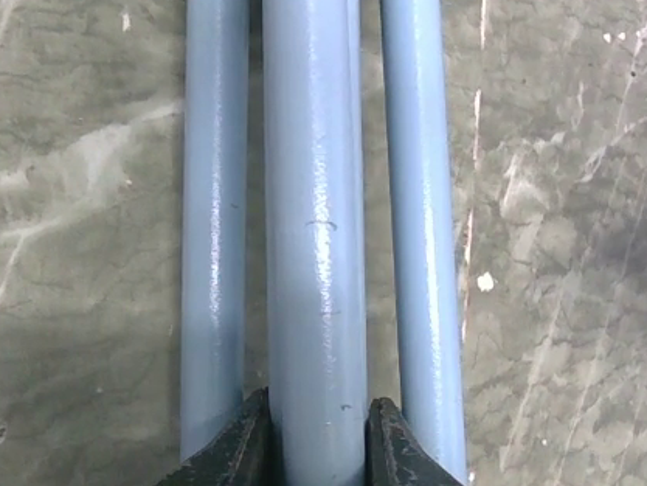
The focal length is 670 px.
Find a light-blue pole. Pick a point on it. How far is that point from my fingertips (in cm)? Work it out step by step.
Where the fingertips would meet: at (329, 408), depth ≈ 14.9 cm
Light-blue pole: at (438, 426), depth ≈ 13.4 cm
Ahead = object depth - fingertip depth = 13.4 - 14.9 = -1.5 cm
Right of the fingertips ≈ 2.2 cm
Down from the fingertips ≈ 0.2 cm
Total distance = √(ahead² + right² + down²) = √((-1.5)² + 2.2² + 0.2²) = 2.7 cm
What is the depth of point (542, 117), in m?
0.23
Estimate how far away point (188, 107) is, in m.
0.14
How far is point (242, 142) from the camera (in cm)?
14.3
